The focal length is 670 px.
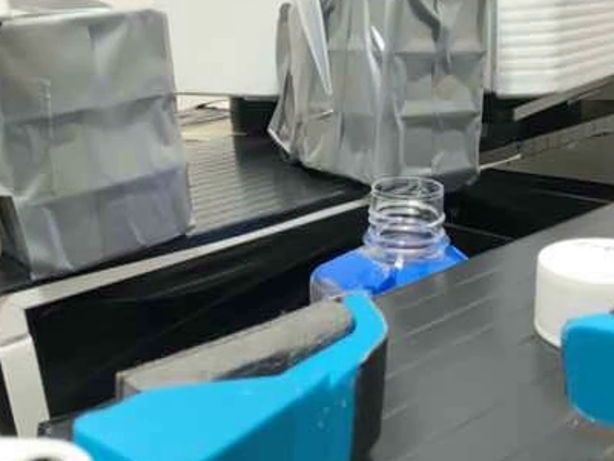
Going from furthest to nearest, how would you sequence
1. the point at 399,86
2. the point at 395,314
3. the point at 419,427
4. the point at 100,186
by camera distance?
the point at 399,86
the point at 100,186
the point at 395,314
the point at 419,427

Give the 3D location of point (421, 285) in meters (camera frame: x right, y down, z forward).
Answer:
(0.046, 0.022, 0.271)

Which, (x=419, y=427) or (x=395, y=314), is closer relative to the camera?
(x=419, y=427)

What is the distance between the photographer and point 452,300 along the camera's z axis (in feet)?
0.838

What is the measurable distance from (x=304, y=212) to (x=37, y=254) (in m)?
0.157

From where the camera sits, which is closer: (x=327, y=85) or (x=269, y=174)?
(x=327, y=85)

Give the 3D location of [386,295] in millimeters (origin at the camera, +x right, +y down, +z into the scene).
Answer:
(31, 26, 264)

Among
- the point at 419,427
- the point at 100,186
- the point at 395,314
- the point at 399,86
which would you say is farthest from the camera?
the point at 399,86

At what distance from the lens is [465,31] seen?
404 millimetres

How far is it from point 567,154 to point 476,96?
32.9 centimetres

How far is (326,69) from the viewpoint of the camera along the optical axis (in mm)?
351

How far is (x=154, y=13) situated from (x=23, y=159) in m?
0.093

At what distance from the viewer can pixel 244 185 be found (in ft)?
1.479

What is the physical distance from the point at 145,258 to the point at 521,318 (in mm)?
184

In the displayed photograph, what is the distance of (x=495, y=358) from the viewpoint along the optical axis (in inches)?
8.42

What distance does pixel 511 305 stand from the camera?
0.819ft

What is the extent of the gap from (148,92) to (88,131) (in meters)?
0.035

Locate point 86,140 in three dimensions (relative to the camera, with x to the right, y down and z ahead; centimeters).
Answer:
(-10.0, -4.1, 30.2)

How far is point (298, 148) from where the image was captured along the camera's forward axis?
47.0cm

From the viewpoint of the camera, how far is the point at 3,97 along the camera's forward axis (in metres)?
0.278

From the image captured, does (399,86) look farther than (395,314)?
Yes

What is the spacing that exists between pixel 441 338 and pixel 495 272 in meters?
0.062

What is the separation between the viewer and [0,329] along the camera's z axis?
0.983 feet
